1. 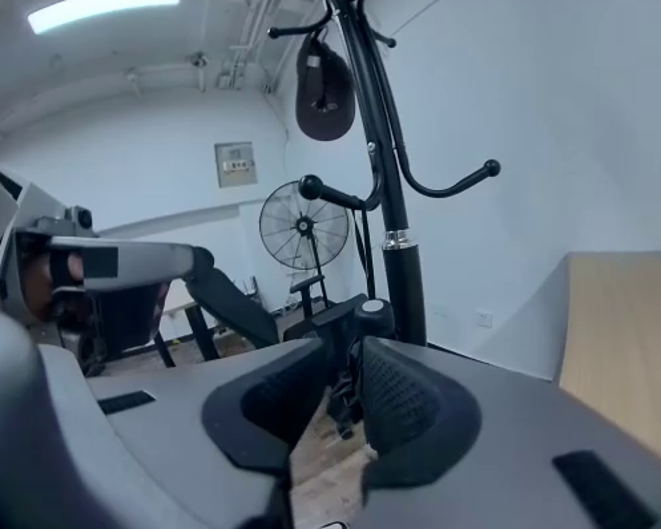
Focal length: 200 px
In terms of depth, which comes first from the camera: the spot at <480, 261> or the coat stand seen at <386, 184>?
The coat stand seen at <386, 184>.
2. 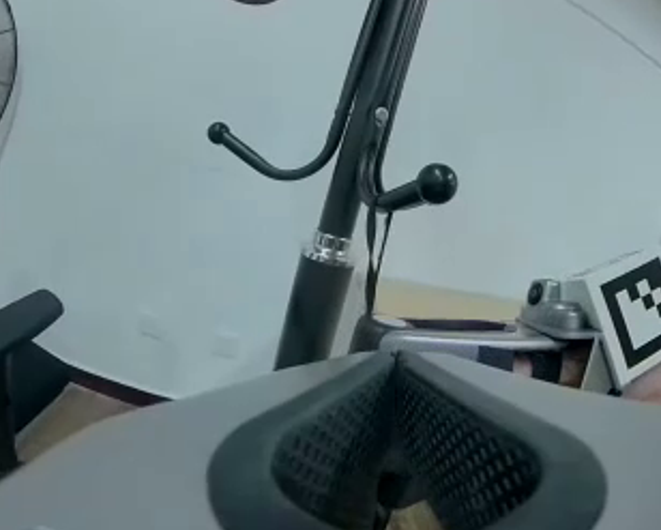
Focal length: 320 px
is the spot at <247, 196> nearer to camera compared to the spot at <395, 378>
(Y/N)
N.
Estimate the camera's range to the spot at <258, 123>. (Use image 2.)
104.2 centimeters.
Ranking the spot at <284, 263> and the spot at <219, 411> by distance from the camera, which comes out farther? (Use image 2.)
The spot at <284, 263>.
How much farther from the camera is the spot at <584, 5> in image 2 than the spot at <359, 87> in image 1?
73.6 centimeters.
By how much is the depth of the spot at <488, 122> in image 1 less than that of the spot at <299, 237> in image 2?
53.5 centimeters.
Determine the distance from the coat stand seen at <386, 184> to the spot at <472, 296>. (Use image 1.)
107.8 centimeters.
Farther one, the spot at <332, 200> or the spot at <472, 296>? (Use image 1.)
The spot at <472, 296>.
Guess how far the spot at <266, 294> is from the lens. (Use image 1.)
258.1 centimeters.
